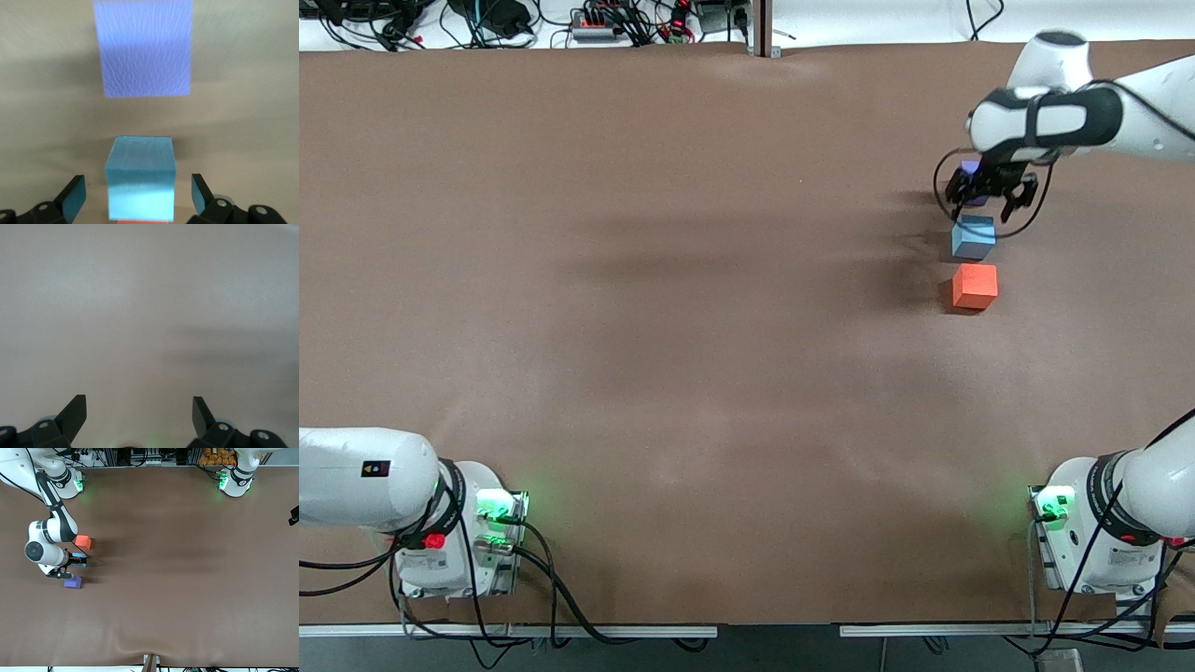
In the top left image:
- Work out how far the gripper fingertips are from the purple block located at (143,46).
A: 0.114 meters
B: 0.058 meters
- A
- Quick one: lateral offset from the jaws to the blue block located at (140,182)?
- 0.003 meters to the right
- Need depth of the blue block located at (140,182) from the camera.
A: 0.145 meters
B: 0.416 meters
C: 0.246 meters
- A
